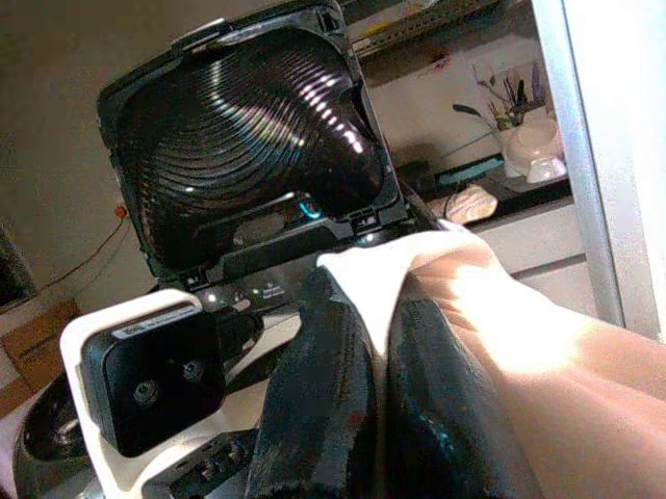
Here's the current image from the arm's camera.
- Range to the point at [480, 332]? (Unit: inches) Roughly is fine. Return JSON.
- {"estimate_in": 4}
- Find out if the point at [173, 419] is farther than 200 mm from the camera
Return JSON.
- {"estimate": false}
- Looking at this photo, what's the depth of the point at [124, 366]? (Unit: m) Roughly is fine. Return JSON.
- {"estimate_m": 0.13}
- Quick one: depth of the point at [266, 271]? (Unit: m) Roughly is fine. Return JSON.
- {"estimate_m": 0.81}
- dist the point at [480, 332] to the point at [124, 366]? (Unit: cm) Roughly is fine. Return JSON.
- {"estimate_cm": 11}
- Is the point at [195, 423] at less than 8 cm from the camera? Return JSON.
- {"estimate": false}
